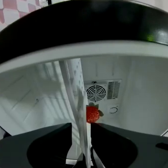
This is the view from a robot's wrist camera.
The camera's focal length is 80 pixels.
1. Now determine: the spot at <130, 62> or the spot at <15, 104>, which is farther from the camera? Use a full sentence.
Of the spot at <130, 62> and the spot at <15, 104>, the more remote from the camera is the spot at <130, 62>.
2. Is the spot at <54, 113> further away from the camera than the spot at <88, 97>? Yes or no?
yes
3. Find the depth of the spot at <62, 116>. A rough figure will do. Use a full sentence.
From where the picture was taken, the spot at <62, 116> is about 38 centimeters away.
